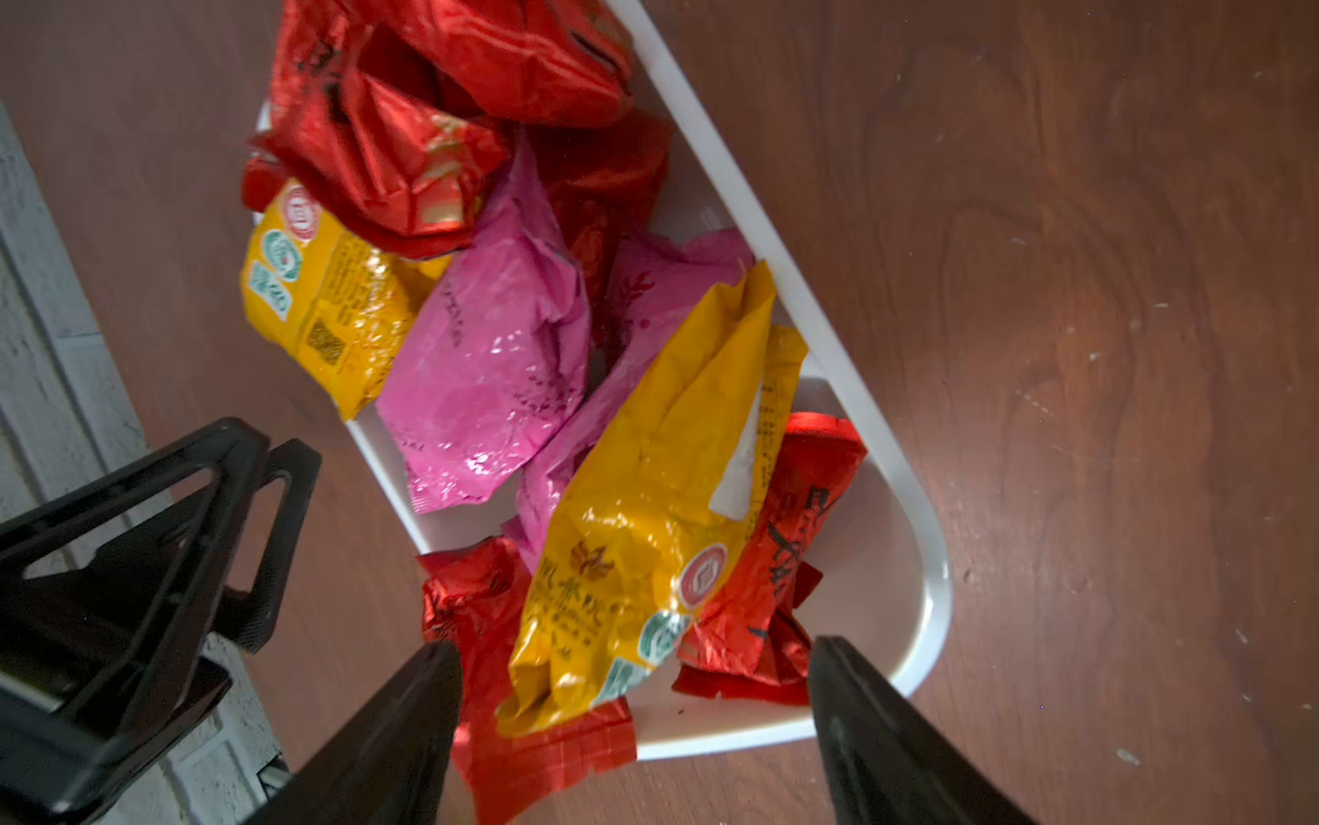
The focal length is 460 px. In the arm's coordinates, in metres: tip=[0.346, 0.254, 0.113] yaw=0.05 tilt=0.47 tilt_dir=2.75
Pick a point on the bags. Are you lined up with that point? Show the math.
Bags: pixel (492, 344)
Spot straight below the gripper: (652, 655)
Gap right in the picture: about -0.052 m
Gap up in the picture: about 0.057 m
Picture right, in the arm's axes = (cos(yaw), sin(yaw)) = (cos(0.05), sin(0.05)) = (0.999, 0.050)
Picture up, in the arm's axes = (-sin(yaw), cos(yaw)) = (-0.050, 0.999)
Move = gap right * picture right + gap up * picture up = -0.052 * (0.999, 0.050) + 0.057 * (-0.050, 0.999) = (-0.055, 0.054) m
Goal = tip + move = (0.346, 0.254) + (-0.055, 0.054) = (0.291, 0.308) m
Length of the move = sqrt((-0.055)^2 + 0.054^2) = 0.077 m
Lined up (within 0.02 m)? 0.077 >= 0.02, so no
